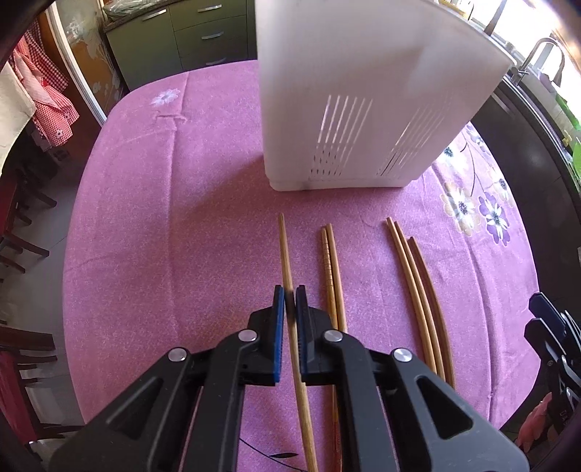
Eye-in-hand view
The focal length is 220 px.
Relative to the camera, the point at (317, 310) sits at a depth of 99 mm.
Comparing the point at (431, 226) and the point at (139, 346), the smaller distance from the camera belongs to the point at (139, 346).
In the real scene, the point at (317, 310) and the point at (245, 204) are separated by 106 mm, point to point.
From the camera's viewpoint, the farther of the point at (470, 188) and the point at (240, 288) is the point at (470, 188).
In camera coordinates, the point at (440, 255) has a depth of 167 mm.
The range from the camera to the point at (245, 204) is 172 mm.
